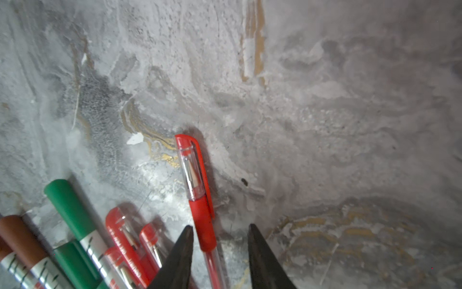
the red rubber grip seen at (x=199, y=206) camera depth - 94mm.
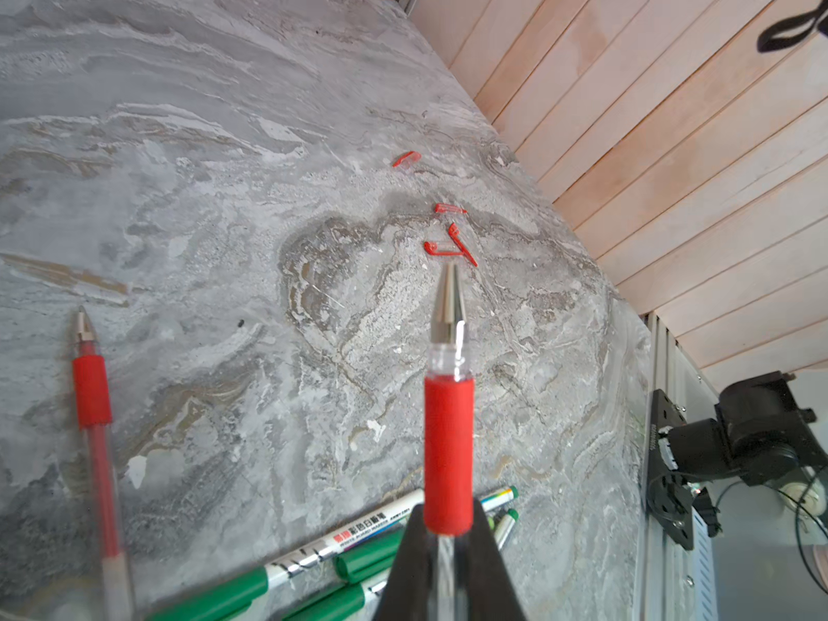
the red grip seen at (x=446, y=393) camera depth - 70mm.
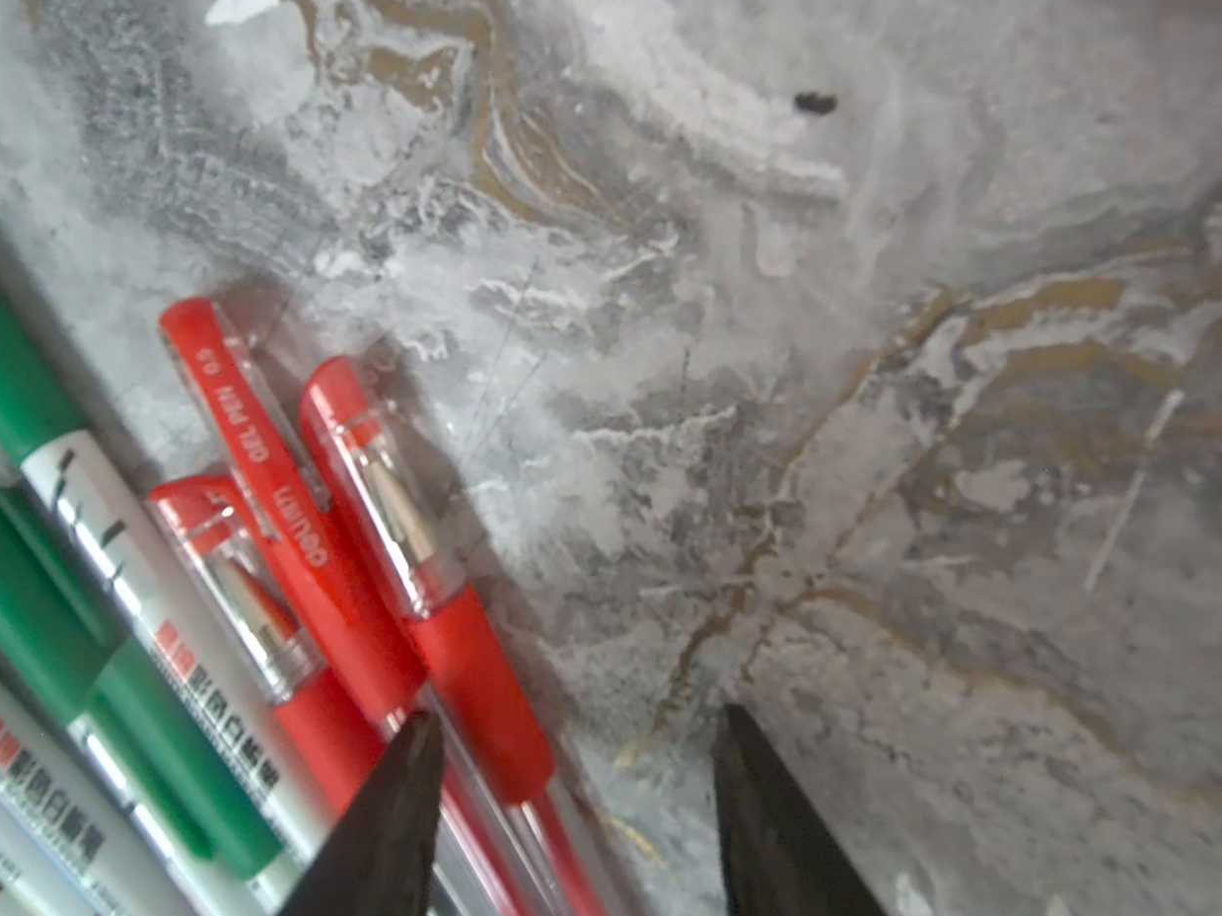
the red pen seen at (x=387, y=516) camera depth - 96mm.
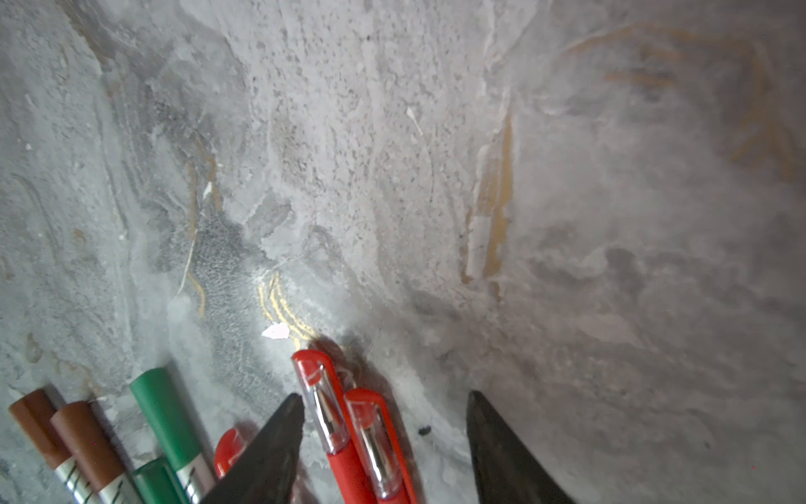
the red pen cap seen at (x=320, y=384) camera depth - 104mm.
